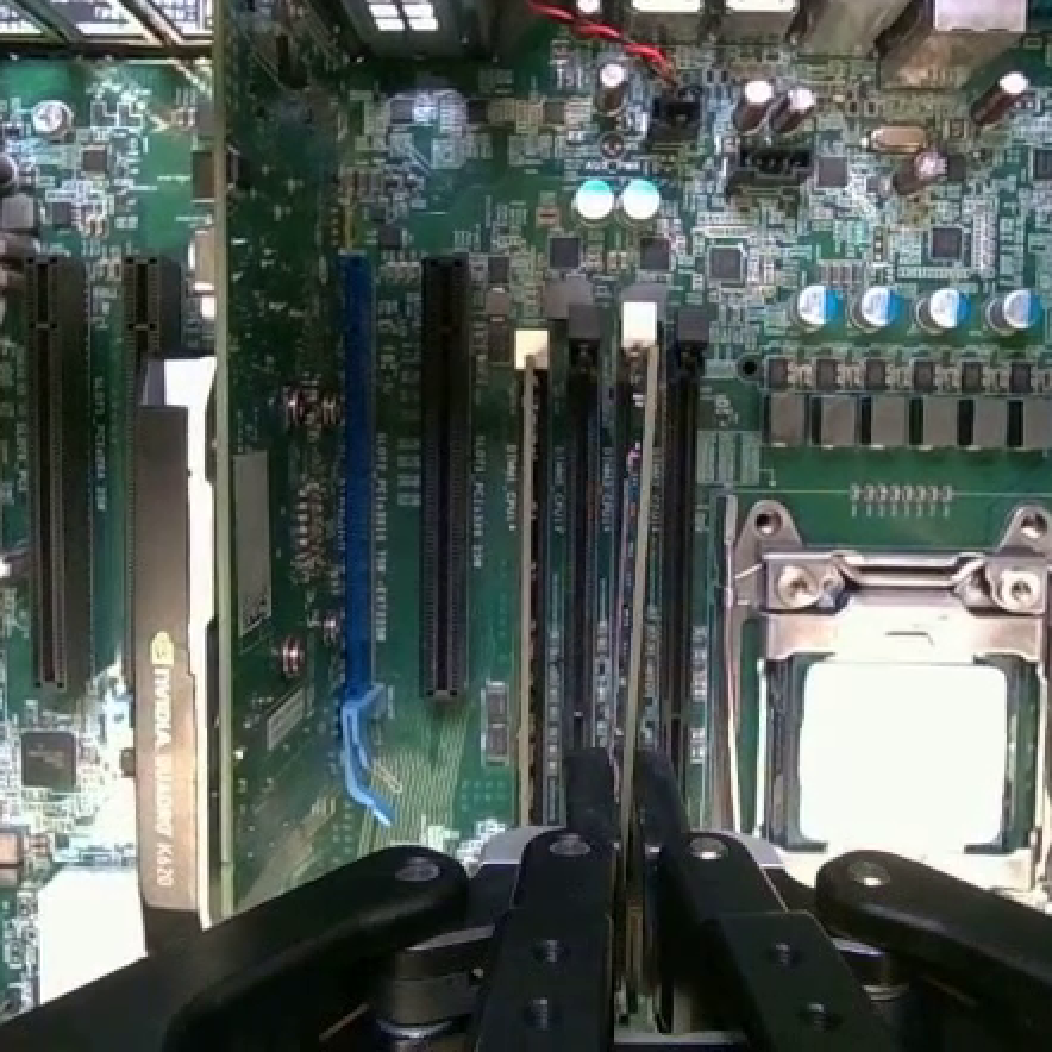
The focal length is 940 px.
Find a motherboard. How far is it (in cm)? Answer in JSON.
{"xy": [929, 222], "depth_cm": 19.4}
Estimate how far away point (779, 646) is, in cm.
19.3
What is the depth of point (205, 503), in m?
0.129
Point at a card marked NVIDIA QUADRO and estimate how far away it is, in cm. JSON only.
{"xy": [172, 698], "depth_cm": 13.0}
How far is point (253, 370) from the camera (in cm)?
13.6
